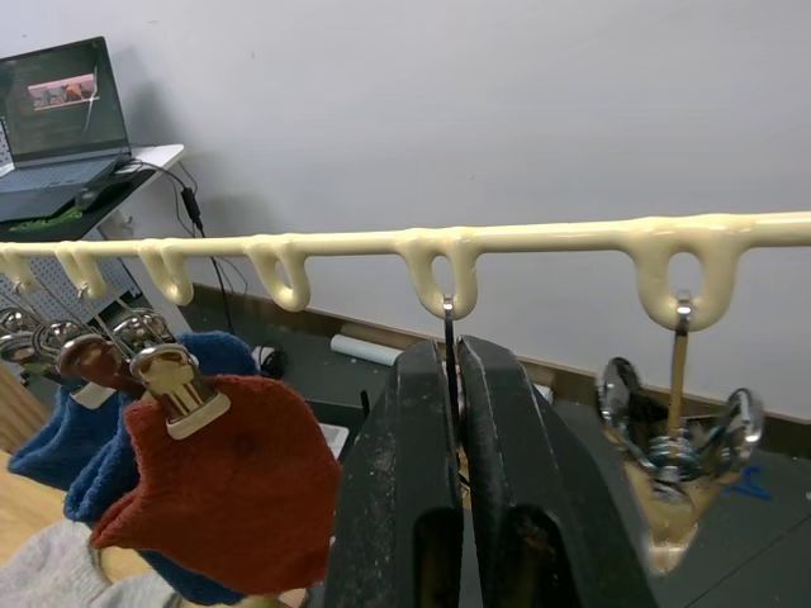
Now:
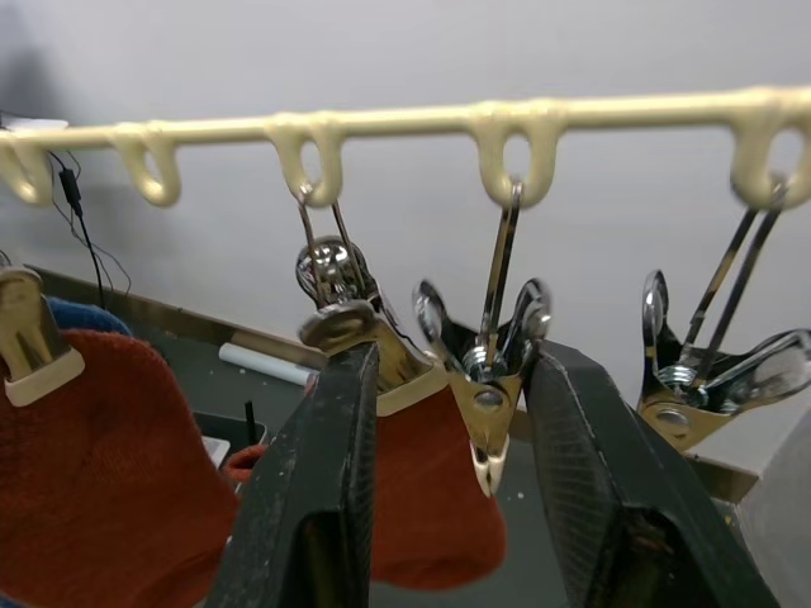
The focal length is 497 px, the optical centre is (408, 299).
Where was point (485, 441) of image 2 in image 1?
moved
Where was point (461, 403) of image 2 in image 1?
moved
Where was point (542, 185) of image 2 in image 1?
moved
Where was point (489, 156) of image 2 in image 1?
moved
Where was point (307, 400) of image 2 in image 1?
on the gripper
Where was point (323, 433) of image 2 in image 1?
on the gripper
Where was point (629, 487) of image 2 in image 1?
on the gripper
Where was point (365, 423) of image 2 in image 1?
on the gripper
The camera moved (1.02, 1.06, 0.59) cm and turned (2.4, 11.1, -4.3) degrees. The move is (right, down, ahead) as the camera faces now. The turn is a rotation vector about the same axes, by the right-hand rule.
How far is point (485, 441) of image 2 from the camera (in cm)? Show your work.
Match in image 1: it moved, so can't triangulate
Depth ≈ 12.3 cm
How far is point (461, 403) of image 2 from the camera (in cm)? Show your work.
Match in image 1: it moved, so can't triangulate
Depth ≈ 11.1 cm
